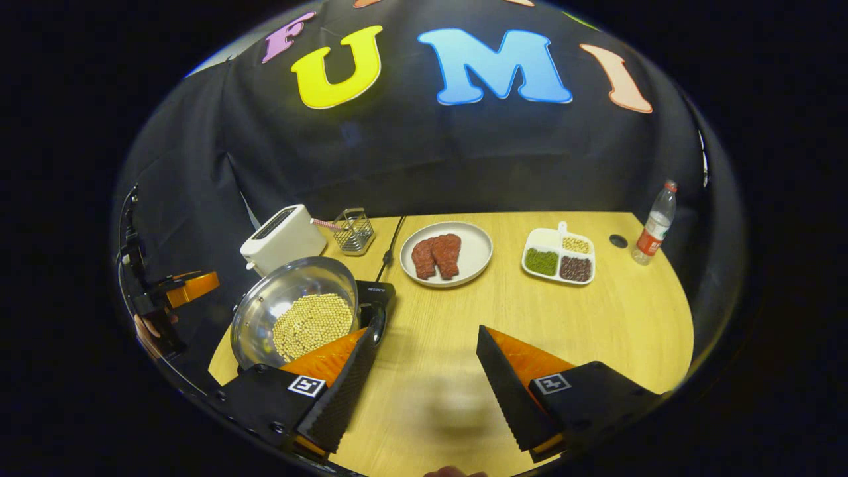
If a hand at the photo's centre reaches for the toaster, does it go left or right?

Left.

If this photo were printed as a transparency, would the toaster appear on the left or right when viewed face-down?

Right.

